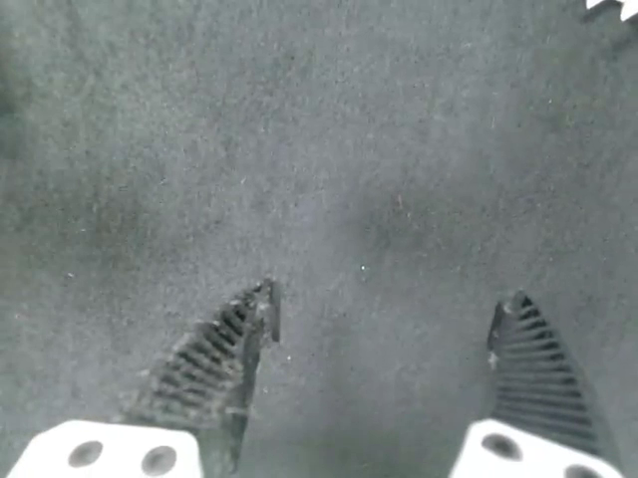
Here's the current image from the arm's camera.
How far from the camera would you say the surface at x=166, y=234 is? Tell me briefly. Measured from the camera, the surface at x=166, y=234 is 158 mm away.
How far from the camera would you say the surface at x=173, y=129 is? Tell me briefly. Measured from the camera, the surface at x=173, y=129 is 150 mm away.
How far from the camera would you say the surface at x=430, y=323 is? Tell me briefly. Measured from the camera, the surface at x=430, y=323 is 173 mm away.
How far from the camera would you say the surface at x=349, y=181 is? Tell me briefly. Measured from the camera, the surface at x=349, y=181 is 158 mm away.
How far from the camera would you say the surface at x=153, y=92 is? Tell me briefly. Measured from the camera, the surface at x=153, y=92 is 147 mm away.
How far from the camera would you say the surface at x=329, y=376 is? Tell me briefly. Measured from the camera, the surface at x=329, y=376 is 175 mm away.
